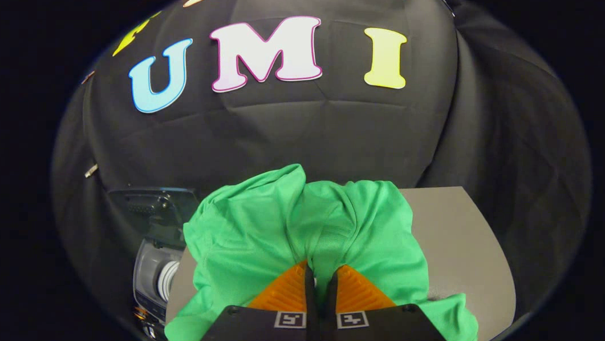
Find the distance between the point at [243, 291] and the camera. Tell me briefly.
Depth: 4.2 inches.

Find the distance between the point at [271, 119] and the camera. Tell me briefly.
Depth: 23.6 inches.

Find the distance between the point at [435, 153] and the camera. Tell me briefly.
Depth: 25.6 inches.

Find the distance between the point at [187, 279] and the camera. Tell me briefly.
Depth: 5.5 inches.

Find the distance between the point at [395, 126] and the camera. Tell me briefly.
Depth: 24.2 inches.

Find the distance between the point at [433, 157] and the camera. Tell me briefly.
Depth: 26.4 inches.

what is distance of the point at [406, 112] to the camera
Tell me briefly.
It's about 22.8 inches away.

Say how far the point at [187, 279] is from the point at [395, 126]. Tell me briefly.
Somewhere around 29.2 inches.

